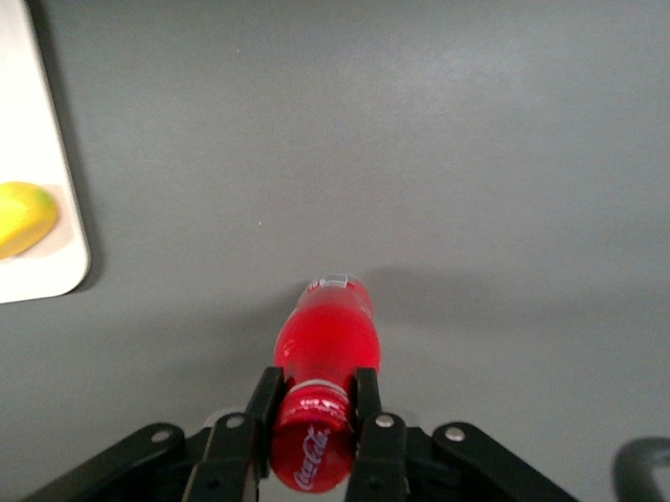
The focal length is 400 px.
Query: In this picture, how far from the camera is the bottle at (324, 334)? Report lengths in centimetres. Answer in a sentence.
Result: That's 17.3 cm.
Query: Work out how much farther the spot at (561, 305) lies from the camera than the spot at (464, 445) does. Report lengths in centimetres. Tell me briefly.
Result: Around 28.5 cm, I think.
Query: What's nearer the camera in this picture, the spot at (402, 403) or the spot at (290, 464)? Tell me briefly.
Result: Should be the spot at (290, 464).
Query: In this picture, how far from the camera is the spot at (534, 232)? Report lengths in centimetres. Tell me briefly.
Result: 36.9 cm from the camera.
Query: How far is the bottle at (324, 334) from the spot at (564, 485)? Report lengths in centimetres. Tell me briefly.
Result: approx 40.2 cm
